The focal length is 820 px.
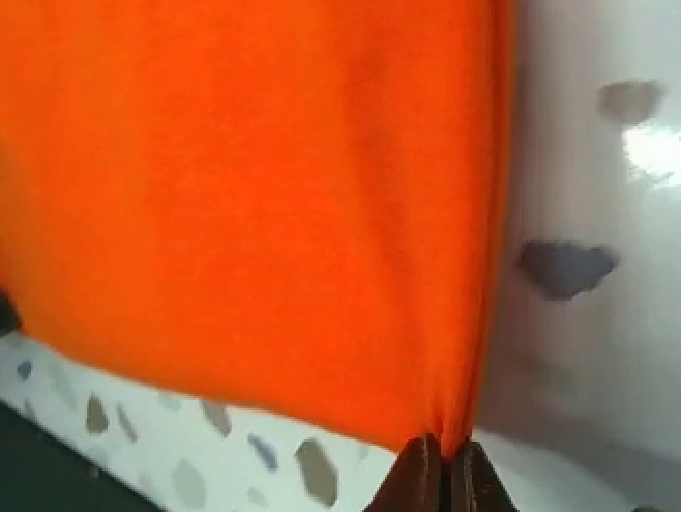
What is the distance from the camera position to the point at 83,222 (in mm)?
225

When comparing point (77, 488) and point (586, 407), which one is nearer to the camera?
point (586, 407)

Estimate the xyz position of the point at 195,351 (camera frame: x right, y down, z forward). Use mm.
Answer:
(-35, 24, 206)

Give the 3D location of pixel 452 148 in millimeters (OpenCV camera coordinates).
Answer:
(19, -18, 137)

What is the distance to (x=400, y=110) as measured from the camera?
0.143 meters

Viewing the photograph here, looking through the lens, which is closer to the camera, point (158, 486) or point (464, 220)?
point (464, 220)

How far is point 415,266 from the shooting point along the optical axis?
149mm

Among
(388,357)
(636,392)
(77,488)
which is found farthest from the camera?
(77,488)

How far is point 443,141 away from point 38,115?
13.3 cm

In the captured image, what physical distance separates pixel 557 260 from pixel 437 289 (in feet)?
0.072

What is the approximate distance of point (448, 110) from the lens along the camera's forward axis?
13.6 centimetres

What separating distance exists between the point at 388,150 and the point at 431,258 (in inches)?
0.80

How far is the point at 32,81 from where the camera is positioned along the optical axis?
0.228 meters

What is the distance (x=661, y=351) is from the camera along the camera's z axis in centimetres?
12.9

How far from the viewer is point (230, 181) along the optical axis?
18.1cm

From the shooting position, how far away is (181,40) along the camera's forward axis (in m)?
0.181

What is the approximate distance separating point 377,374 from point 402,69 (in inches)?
2.36

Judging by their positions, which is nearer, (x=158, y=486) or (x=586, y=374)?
(x=586, y=374)

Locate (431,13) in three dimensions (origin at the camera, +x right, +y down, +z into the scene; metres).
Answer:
(0.015, -0.038, 0.134)

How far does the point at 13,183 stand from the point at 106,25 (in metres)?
0.071

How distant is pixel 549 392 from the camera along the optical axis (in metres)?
0.147

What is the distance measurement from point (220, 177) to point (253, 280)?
0.023 meters

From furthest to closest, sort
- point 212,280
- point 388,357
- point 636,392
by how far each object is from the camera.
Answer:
point 212,280
point 388,357
point 636,392
